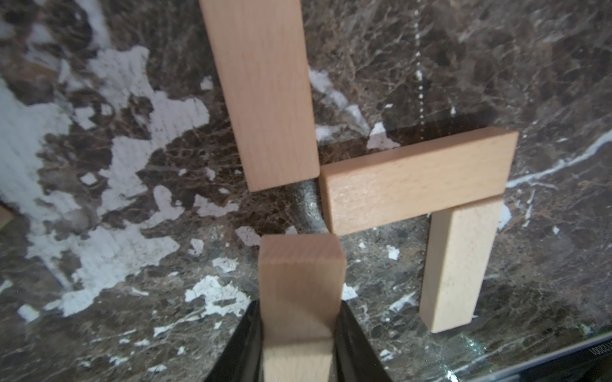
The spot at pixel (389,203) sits 0.097 meters from the camera.
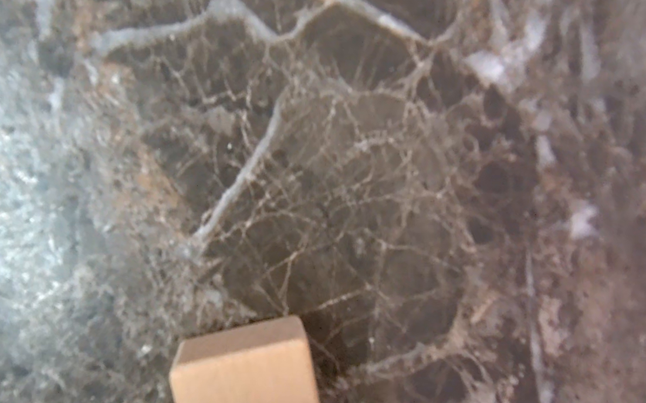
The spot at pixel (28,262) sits 0.081 meters from the camera.
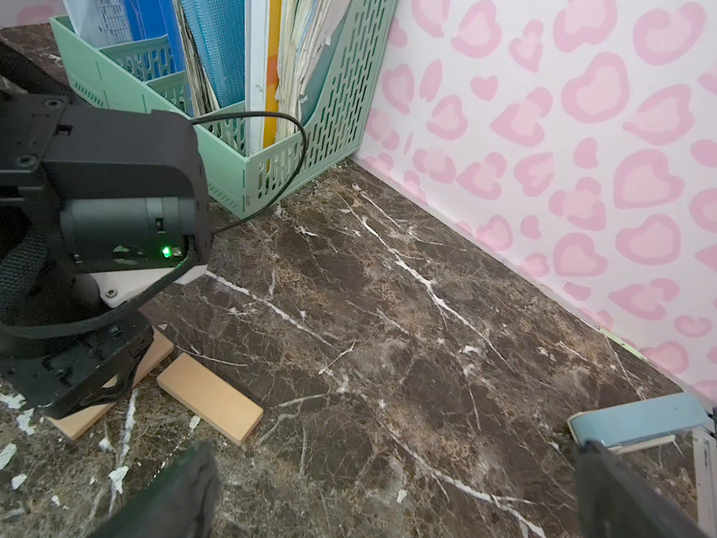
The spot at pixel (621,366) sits 0.473 meters from the camera.
